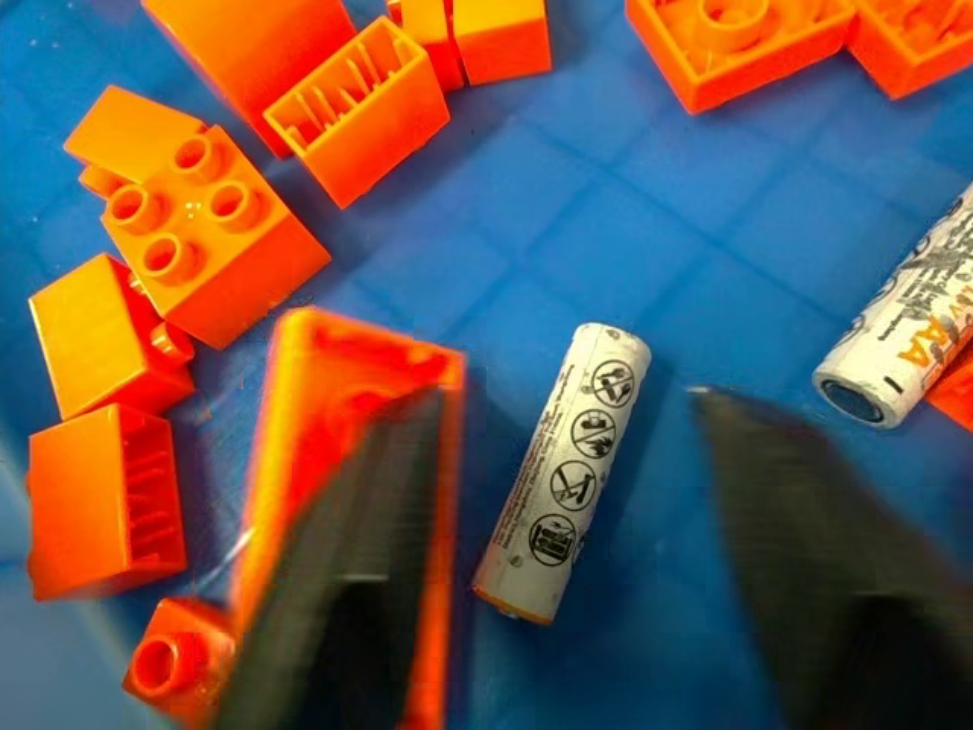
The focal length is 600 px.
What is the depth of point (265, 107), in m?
0.131
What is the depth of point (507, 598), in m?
0.095
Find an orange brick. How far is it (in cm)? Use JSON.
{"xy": [110, 349], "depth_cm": 11.4}
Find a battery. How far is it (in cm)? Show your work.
Location: (522, 577)
Edge pixels: (508, 613), (618, 329)
Apparent size = √((618 - 508)² + (613 - 329)²) = 305 px
Actual size ≈ 5.0 cm
Depth = focal length × actual size / apparent size = 600 × 5.0 / 305 = 9.8 cm
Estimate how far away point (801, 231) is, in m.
0.115
